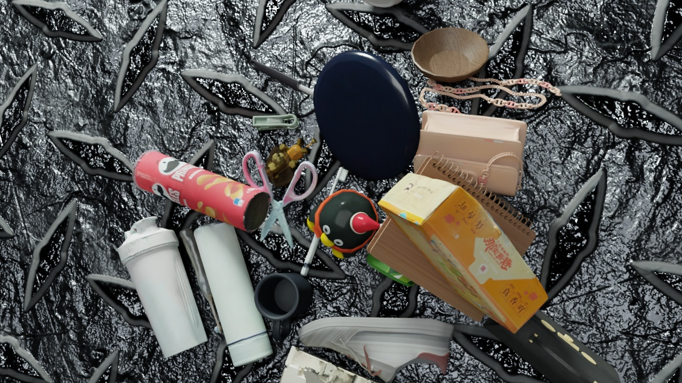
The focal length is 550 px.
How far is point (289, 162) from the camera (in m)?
0.86
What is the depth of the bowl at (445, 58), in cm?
85.4
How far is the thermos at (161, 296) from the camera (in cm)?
90.9
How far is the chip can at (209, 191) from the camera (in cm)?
89.5
